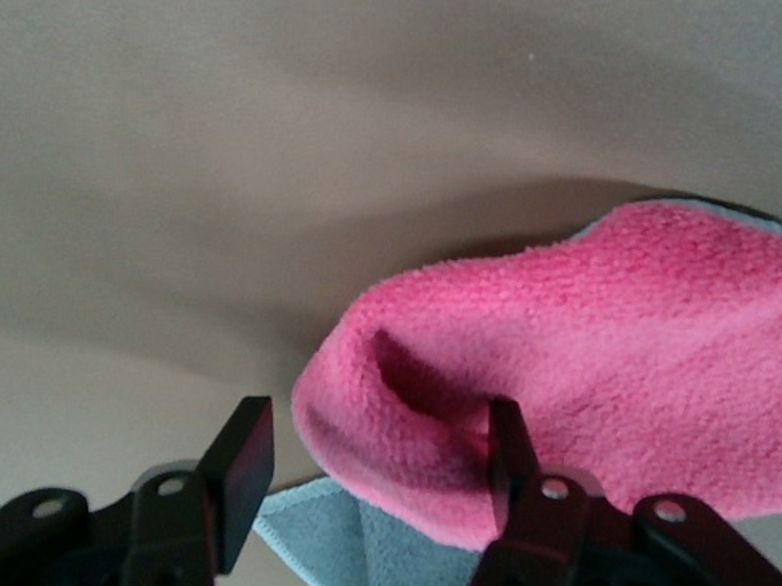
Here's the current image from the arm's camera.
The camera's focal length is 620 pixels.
(1) gripper cam: up or down to line up with the towel located at x=663, y=347?
Solution: Up.
(2) How far should the hand move laterally to line up with the towel located at x=663, y=347?
Solution: Right 6.4 cm.
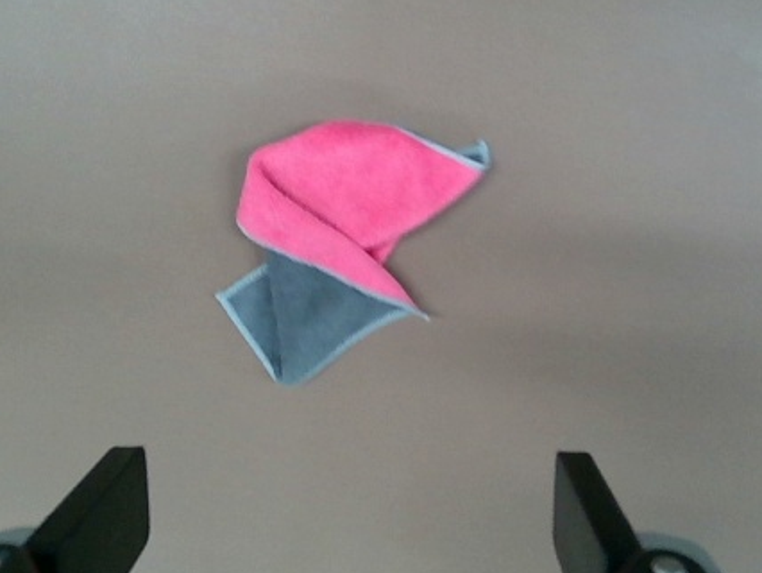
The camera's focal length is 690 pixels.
(3) How far should the hand move laterally to line up with the towel located at x=342, y=239?
Solution: Left 3.1 cm.
